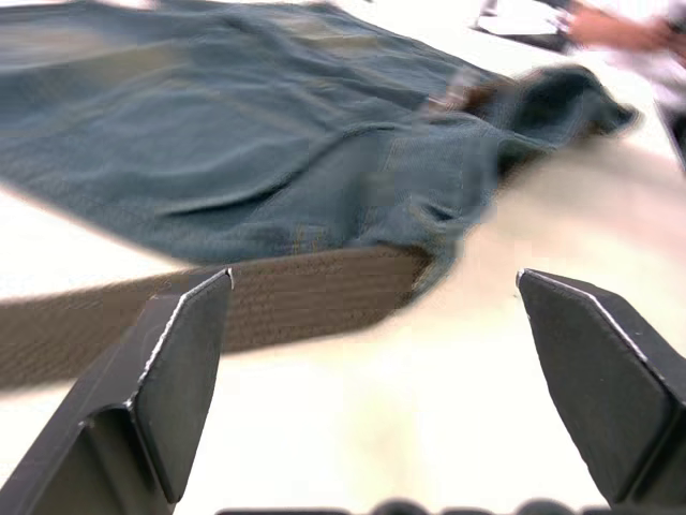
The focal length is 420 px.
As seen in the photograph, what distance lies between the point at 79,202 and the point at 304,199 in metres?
0.105

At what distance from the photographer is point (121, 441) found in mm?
58

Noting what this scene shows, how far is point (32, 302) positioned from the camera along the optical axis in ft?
0.497

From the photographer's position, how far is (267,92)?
32.4 centimetres

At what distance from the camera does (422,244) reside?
0.578 feet

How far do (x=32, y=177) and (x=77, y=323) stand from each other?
10.2 cm

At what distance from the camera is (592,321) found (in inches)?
2.90

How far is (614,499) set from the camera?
0.067 meters

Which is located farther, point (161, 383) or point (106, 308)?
point (106, 308)

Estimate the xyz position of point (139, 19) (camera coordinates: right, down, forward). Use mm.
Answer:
(-197, -233, 419)

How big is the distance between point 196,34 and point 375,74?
0.576 feet

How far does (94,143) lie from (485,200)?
0.214 m

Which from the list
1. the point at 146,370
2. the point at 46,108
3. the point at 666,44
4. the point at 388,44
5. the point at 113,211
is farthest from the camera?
the point at 666,44

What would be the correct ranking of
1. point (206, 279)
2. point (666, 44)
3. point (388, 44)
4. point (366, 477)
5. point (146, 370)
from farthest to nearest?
point (666, 44) > point (388, 44) > point (366, 477) > point (206, 279) > point (146, 370)

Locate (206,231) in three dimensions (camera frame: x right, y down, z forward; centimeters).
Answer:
(-5.9, -1.0, 19.0)

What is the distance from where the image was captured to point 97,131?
250mm

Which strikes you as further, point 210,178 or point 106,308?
point 210,178

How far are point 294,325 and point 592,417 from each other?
107 millimetres

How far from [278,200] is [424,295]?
8.5cm

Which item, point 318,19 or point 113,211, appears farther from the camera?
point 318,19

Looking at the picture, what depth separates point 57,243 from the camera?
178 mm

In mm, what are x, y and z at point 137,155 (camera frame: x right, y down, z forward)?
(-111, -54, 235)

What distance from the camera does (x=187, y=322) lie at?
73mm
